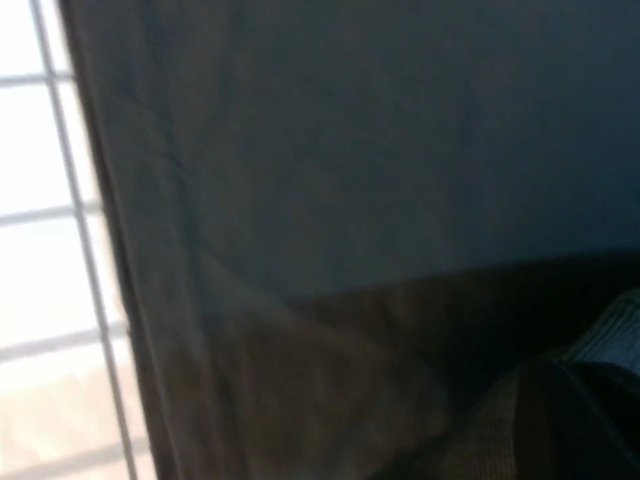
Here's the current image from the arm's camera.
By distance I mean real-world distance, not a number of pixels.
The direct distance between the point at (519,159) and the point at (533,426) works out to 5.5 inches.
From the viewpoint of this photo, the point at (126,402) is 7.6 inches away.
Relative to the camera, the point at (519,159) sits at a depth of 8.8 inches.
